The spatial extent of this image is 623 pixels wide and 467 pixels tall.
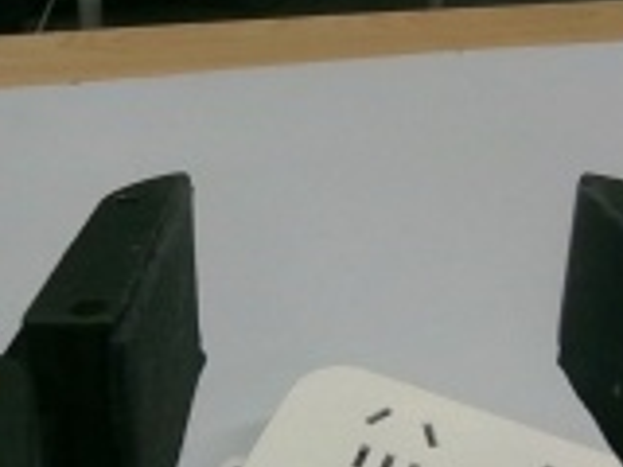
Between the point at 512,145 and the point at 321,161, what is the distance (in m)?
0.09

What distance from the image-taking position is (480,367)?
26.8cm

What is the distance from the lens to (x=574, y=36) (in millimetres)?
516

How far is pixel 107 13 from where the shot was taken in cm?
183.8

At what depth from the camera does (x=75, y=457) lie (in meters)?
0.08

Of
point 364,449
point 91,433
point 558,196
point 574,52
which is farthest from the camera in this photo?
point 574,52

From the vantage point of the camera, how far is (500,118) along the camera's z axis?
0.40 m

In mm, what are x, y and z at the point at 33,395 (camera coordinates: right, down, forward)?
(-25, 15, 75)

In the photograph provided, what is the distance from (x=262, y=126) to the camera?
378 millimetres

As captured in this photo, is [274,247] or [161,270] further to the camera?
[274,247]

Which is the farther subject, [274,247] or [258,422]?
[274,247]

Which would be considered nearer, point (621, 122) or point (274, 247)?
point (274, 247)

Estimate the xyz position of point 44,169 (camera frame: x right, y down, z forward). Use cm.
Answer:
(-10.7, -2.5, 34.0)

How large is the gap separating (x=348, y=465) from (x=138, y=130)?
21.5cm

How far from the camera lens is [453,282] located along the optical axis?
301 millimetres

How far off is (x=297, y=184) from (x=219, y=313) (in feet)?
0.27

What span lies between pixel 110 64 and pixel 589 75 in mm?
253

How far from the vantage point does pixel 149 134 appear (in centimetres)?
36.8

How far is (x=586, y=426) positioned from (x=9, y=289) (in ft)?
0.62

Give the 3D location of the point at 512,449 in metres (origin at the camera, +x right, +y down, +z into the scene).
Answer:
(0.049, 0.053, 0.205)

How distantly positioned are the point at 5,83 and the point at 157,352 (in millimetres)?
373

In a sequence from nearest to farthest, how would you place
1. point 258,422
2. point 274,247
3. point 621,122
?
point 258,422 → point 274,247 → point 621,122

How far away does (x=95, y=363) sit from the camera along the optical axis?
0.08m
